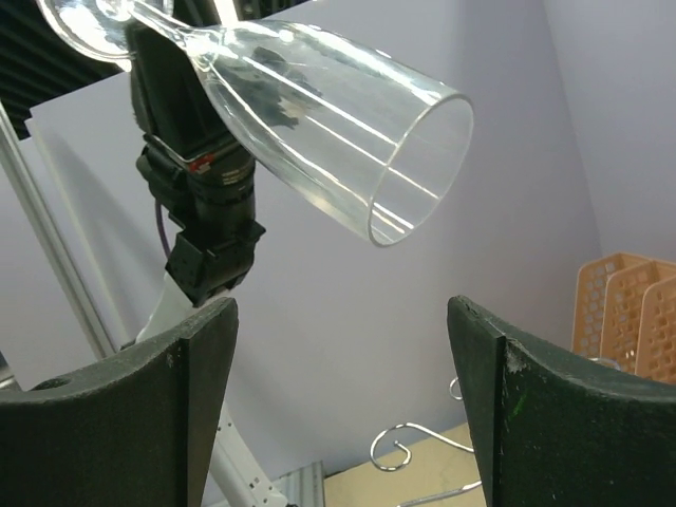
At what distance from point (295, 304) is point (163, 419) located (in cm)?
78.8

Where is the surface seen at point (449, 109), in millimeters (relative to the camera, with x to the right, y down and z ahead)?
(32, -46, 128)

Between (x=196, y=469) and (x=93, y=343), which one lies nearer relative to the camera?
(x=196, y=469)

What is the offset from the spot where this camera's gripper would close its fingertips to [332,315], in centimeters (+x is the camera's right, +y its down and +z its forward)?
(-2.6, 10.2, 72.9)

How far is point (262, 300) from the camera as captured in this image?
870 millimetres

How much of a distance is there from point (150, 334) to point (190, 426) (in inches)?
18.44

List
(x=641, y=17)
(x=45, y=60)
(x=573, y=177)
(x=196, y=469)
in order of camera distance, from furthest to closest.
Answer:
1. (x=45, y=60)
2. (x=573, y=177)
3. (x=641, y=17)
4. (x=196, y=469)

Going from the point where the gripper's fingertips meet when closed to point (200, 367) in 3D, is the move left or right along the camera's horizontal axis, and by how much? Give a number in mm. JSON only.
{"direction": "left", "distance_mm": 38}

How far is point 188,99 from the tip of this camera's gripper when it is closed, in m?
0.202

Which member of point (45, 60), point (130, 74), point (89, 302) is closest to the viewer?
point (130, 74)

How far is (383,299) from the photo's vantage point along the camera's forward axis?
0.879m

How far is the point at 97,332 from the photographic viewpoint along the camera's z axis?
2.581 feet

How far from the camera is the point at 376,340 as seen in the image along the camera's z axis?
892 millimetres

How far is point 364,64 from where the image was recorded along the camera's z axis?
0.131 meters

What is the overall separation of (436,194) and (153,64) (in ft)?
0.649

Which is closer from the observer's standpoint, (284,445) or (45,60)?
(284,445)

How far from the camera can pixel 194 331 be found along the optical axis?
109mm

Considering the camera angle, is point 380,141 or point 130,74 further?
point 130,74

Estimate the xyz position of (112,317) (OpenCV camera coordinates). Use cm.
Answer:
(-49.5, 12.4, 87.7)

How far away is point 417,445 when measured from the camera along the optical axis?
87.2cm

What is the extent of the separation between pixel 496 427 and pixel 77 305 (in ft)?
2.817

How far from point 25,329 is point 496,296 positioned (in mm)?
1077

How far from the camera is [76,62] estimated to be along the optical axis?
10.137ft

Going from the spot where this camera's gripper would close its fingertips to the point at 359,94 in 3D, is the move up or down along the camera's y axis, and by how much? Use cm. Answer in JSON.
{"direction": "up", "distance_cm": 6.5}

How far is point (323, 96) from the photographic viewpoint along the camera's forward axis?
0.426ft

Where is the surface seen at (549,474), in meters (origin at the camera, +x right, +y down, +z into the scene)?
(0.038, 0.040, 0.077)

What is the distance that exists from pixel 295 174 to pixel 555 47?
88.7 cm
